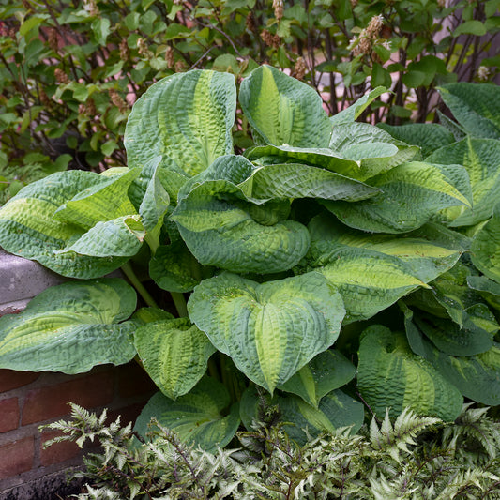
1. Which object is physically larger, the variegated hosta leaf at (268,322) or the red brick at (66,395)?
The variegated hosta leaf
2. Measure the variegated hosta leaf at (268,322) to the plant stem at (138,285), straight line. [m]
Approx. 0.38 metres
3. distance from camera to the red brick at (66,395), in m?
Approx. 1.59 metres
